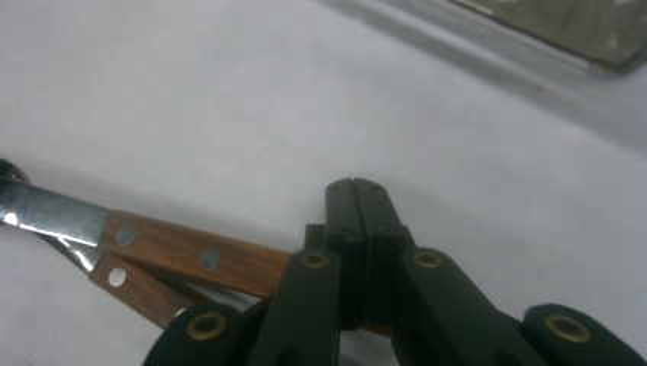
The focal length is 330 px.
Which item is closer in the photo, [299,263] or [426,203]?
[299,263]

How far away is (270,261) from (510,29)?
121 mm

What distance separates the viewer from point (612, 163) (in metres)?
0.109

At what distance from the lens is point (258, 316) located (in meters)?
0.061

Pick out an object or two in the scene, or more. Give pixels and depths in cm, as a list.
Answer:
- riveted handles [183, 255]: 8.6 cm

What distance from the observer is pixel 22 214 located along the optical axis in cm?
11.6

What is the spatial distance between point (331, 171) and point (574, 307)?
0.086 meters

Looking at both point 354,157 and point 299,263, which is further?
point 354,157

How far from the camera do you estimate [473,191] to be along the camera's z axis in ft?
0.366

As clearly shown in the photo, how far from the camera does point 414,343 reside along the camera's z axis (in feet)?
0.209

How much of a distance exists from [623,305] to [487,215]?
4.5 centimetres

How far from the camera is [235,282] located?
0.083 m

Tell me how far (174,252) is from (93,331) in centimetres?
5.8

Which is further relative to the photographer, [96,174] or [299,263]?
[96,174]

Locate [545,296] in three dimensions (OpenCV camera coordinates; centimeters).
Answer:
(6.8, 3.5, 10.1)

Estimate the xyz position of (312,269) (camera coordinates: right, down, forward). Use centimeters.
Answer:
(-0.2, 1.7, 6.6)

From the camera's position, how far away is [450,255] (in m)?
0.107

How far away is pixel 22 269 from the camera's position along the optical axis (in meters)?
0.121
